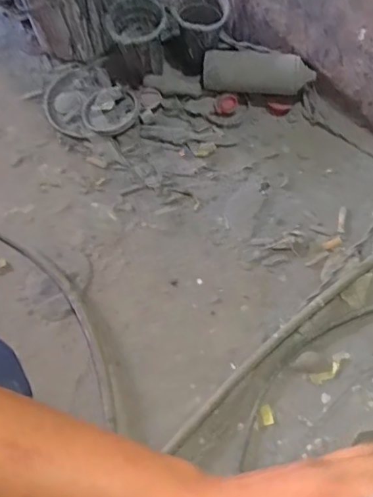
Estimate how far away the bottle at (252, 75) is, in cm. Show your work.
Edges: (202, 69), (316, 75)
Real size ~ 19.5 cm
Apparent size = sqrt((316 - 202)**2 + (75 - 69)**2) = 114 px
Focal length ~ 520 px
Depth = focal length * real size / apparent size = 520 * 19.5 / 114 = 88.9 cm
